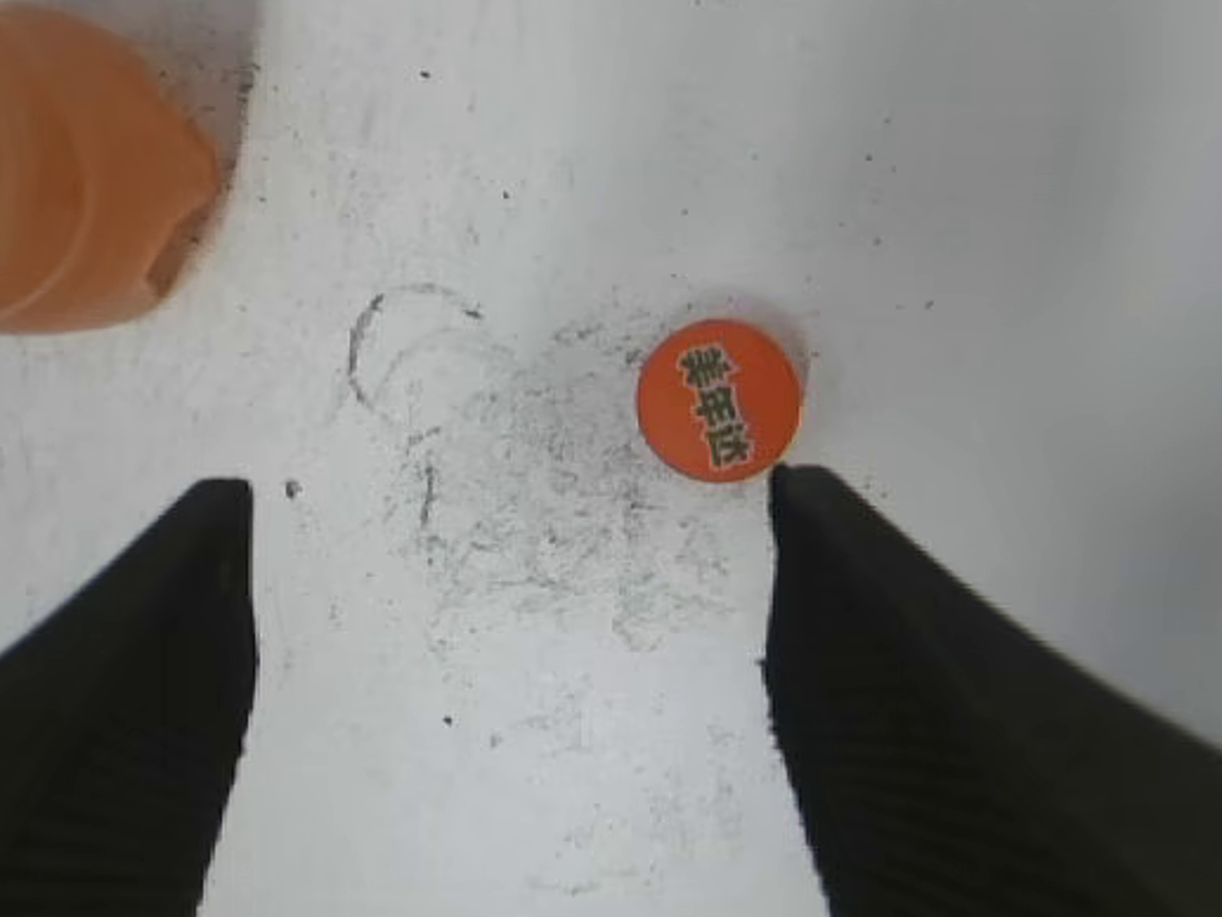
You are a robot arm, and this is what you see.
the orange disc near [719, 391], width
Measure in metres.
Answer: 0.029
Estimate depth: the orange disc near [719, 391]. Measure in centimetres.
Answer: 20.5
